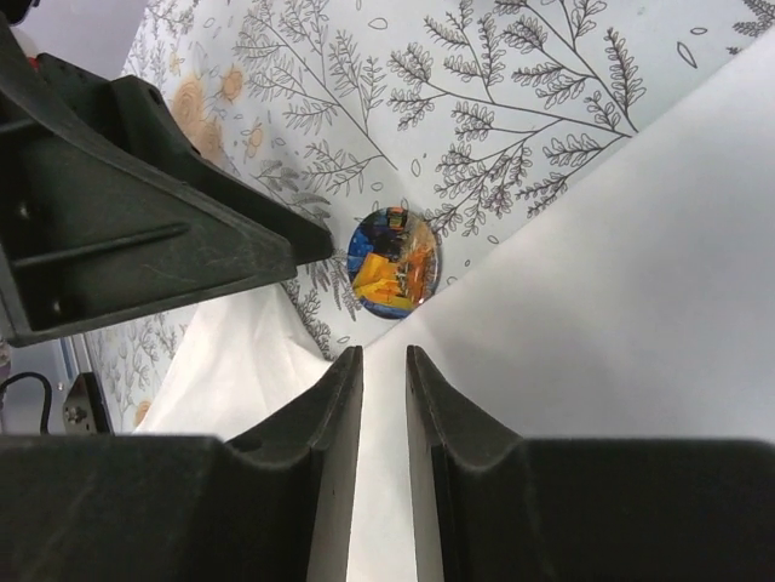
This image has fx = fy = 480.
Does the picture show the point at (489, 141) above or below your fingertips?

Above

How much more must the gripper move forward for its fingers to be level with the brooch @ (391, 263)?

4.9 centimeters

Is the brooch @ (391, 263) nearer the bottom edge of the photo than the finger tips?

No

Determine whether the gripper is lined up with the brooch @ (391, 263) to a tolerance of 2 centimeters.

Yes

